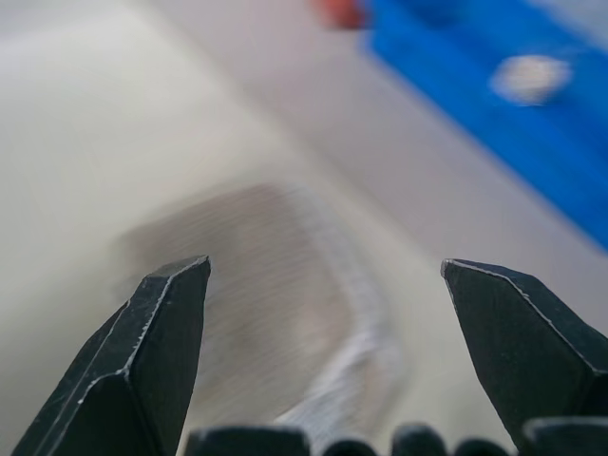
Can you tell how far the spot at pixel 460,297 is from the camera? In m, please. About 0.09 meters
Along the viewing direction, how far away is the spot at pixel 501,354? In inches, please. About 3 inches
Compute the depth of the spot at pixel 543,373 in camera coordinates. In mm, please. About 65 millimeters
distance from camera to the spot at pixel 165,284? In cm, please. About 7 centimeters
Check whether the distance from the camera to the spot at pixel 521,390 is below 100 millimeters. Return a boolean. True
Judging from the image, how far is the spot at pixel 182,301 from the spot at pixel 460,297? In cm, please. About 7 centimeters
